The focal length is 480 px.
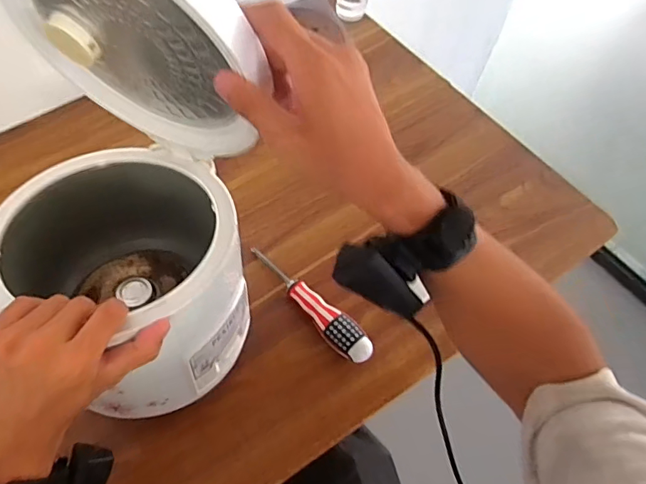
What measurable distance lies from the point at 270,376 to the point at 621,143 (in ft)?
3.937

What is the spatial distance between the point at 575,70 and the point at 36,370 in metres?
1.449

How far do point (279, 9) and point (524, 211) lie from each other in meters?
0.482

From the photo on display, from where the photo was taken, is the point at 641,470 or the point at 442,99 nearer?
the point at 641,470

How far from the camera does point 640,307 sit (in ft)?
4.637

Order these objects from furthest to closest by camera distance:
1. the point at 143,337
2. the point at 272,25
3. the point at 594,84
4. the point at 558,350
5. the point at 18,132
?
the point at 594,84 → the point at 18,132 → the point at 558,350 → the point at 143,337 → the point at 272,25

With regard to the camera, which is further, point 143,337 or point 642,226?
point 642,226

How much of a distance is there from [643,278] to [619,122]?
16.98 inches

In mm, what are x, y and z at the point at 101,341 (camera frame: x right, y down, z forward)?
(-145, 65, 294)

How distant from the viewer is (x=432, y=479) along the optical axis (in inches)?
26.19

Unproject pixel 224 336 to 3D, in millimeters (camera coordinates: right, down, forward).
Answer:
(-86, 82, 401)

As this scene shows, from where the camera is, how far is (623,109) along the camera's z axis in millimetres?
1291

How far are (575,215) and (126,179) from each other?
0.540 metres

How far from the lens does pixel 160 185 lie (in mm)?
449

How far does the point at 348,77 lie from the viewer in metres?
0.293

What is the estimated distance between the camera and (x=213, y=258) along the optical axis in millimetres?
361

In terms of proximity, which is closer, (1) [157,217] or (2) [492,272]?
(2) [492,272]

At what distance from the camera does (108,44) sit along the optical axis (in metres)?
0.350

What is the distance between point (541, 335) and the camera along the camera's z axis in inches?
14.38

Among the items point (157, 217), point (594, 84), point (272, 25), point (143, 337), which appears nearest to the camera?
point (272, 25)

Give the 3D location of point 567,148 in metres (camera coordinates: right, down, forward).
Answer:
(0.665, -0.254, 1.467)

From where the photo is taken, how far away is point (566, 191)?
0.676 m

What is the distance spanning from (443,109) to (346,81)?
477 mm
